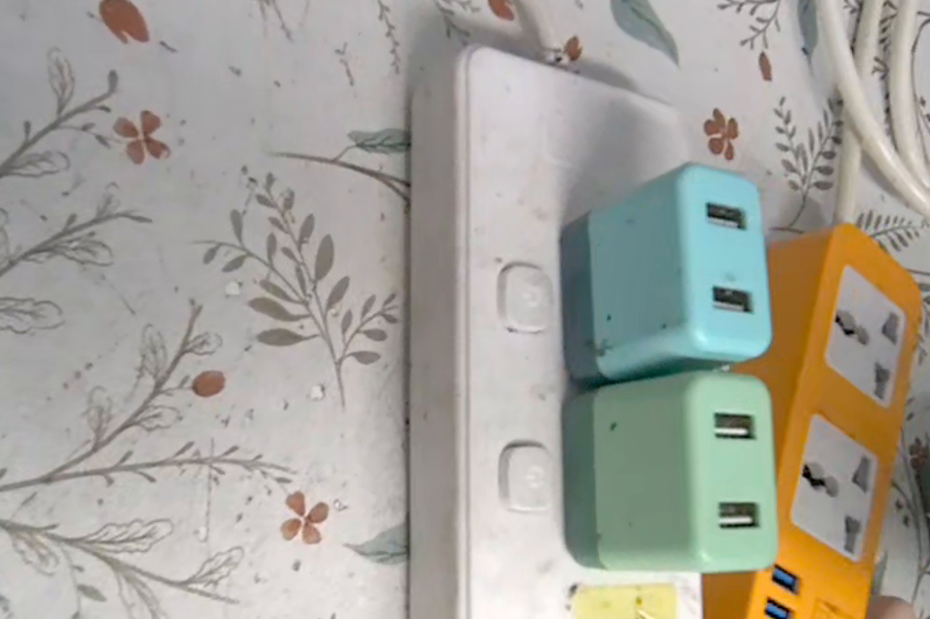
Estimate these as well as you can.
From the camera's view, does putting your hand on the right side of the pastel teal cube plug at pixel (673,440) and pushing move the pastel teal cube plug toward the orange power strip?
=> no
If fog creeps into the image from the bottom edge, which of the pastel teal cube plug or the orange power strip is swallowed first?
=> the pastel teal cube plug
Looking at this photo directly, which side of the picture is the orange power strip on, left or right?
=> right
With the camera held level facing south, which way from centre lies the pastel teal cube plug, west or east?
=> west
